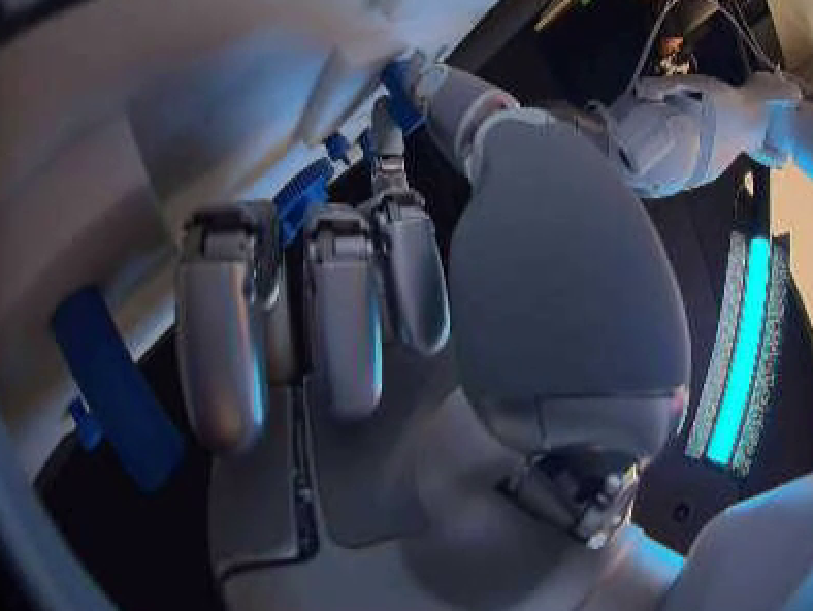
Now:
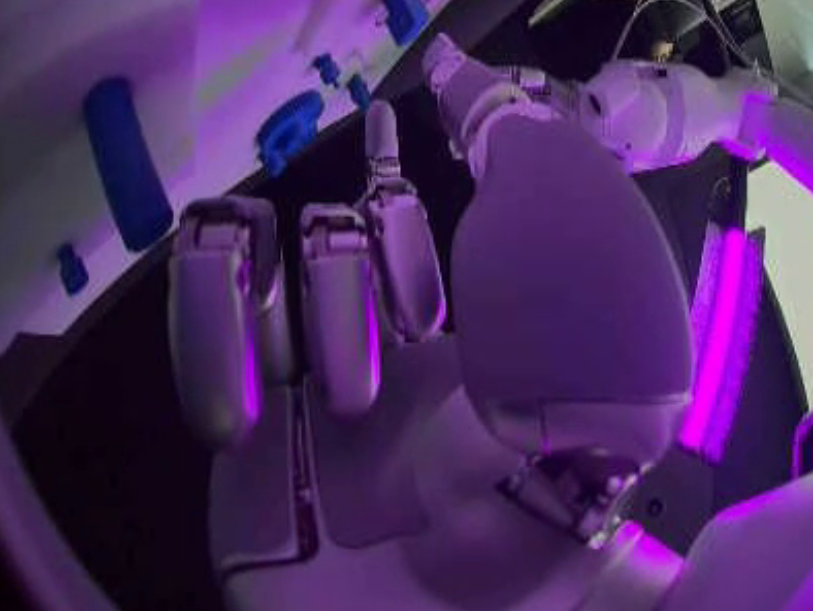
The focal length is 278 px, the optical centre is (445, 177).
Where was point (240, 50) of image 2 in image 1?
[229, 165]
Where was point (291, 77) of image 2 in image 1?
[298, 158]
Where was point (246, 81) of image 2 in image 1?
[243, 183]
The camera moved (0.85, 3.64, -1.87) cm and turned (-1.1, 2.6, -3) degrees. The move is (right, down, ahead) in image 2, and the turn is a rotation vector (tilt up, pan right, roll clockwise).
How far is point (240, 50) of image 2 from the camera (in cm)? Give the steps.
Match in image 1: (229, 165)
Lens distortion: too large to triangulate
Depth by eye ≈ 10.1 cm
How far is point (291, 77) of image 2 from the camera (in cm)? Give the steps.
Match in image 1: (298, 158)
Lens distortion: too large to triangulate
Depth by eye ≈ 16.2 cm
